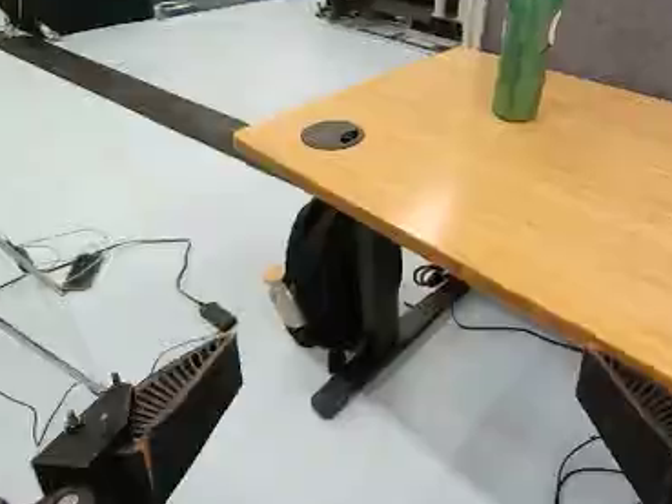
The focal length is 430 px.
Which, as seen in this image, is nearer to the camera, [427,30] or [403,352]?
[403,352]

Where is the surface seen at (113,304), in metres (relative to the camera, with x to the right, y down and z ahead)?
(-0.651, 0.157, 1.411)

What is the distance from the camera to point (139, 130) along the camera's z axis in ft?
7.472

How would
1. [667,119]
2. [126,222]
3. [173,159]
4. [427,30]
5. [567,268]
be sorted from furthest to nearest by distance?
[427,30]
[173,159]
[126,222]
[667,119]
[567,268]

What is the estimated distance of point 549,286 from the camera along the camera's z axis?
0.388m

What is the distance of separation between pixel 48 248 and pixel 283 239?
782mm

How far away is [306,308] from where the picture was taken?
1116 mm

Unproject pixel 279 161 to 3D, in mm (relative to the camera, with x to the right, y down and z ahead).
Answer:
(-73, -121, 598)

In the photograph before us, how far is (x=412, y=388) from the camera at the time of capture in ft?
3.582

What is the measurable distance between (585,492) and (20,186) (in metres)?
2.232

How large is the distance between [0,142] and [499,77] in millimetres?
2412

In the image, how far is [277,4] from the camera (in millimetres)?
4127

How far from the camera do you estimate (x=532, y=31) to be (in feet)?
1.858

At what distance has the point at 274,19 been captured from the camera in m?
3.746

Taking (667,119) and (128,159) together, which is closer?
(667,119)

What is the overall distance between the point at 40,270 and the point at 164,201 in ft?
1.515

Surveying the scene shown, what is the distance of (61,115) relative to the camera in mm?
2457

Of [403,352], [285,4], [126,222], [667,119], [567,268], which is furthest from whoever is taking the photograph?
[285,4]

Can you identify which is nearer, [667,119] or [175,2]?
[667,119]

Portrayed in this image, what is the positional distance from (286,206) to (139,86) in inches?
61.21

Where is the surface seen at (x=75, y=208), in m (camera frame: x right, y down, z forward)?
(-0.968, -0.165, 1.811)

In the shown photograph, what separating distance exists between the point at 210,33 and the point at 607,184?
3593 mm

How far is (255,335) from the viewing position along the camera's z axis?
1.270 metres
